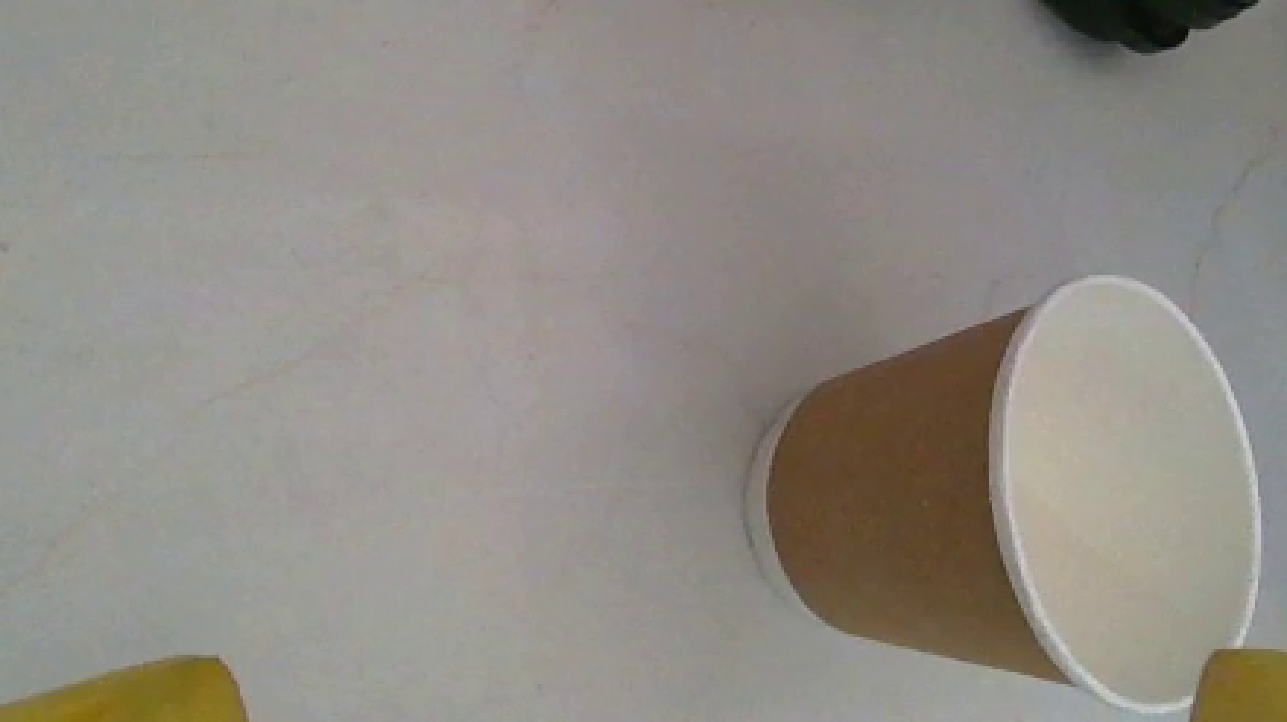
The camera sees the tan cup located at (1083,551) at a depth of 27.3 centimetres.
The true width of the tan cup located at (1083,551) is 10.7 centimetres.
